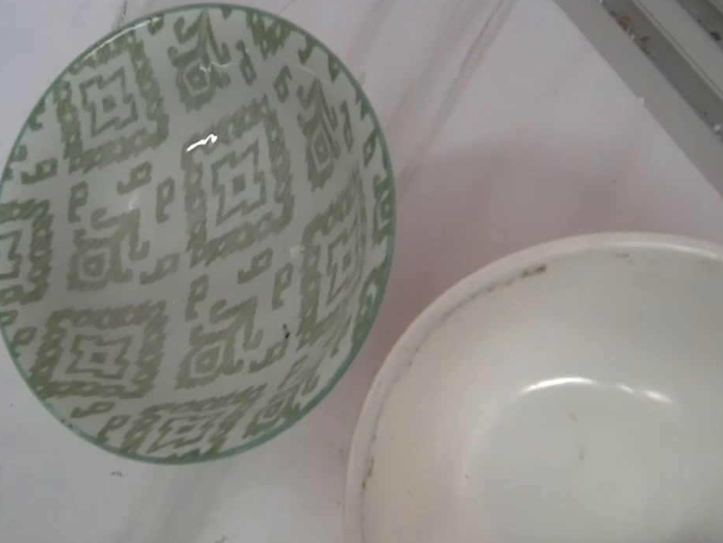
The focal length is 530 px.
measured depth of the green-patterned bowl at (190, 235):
18 centimetres
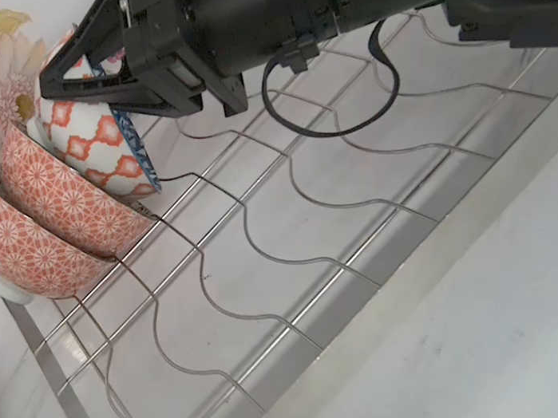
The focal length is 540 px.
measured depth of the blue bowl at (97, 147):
29 centimetres
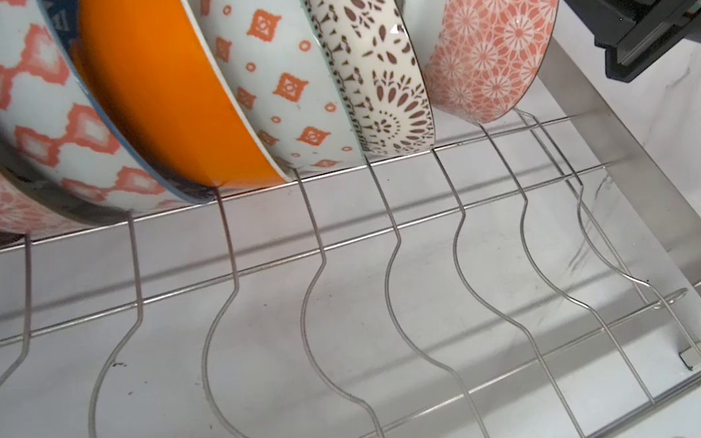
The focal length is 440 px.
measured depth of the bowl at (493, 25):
18 centimetres
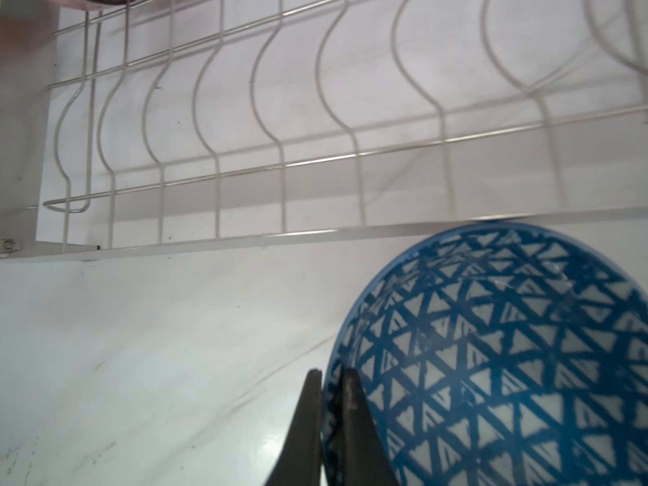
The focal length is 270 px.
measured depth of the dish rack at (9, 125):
18 centimetres
